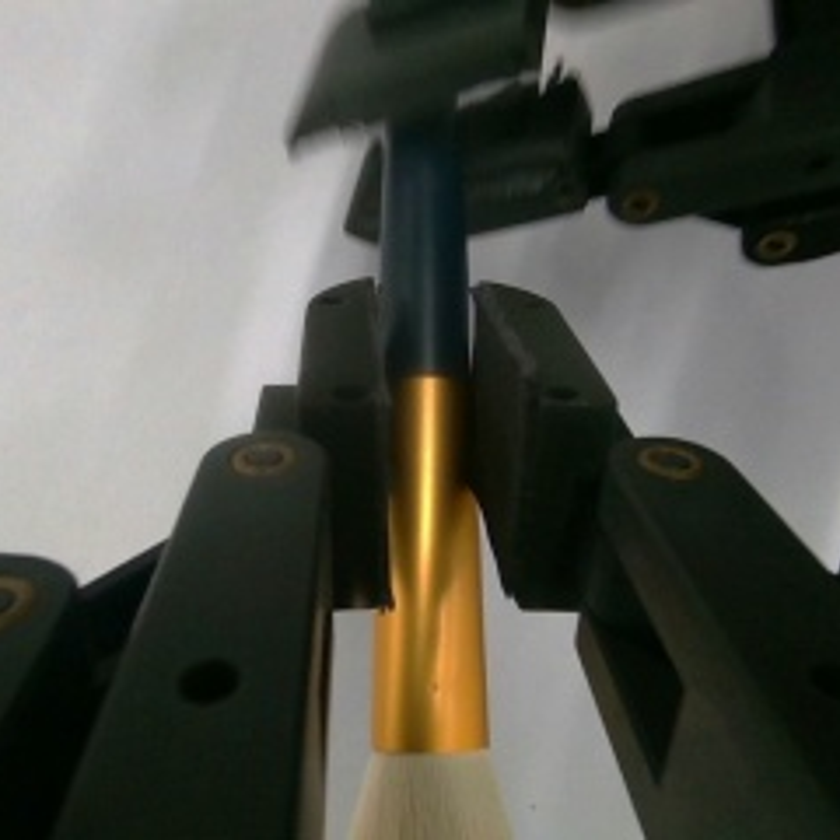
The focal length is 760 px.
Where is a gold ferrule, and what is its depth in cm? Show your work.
Pixel: (428, 719)
Edges: (428, 379), (428, 750)
Size in the image = 750 - 379 = 371 px
True size: about 4.8 cm
Distance from the camera = focal length * true size / size in the image = 760 * 4.8 / 371 = 9.8 cm
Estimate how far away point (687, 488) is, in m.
0.07
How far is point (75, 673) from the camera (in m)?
0.06
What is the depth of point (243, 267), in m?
0.17
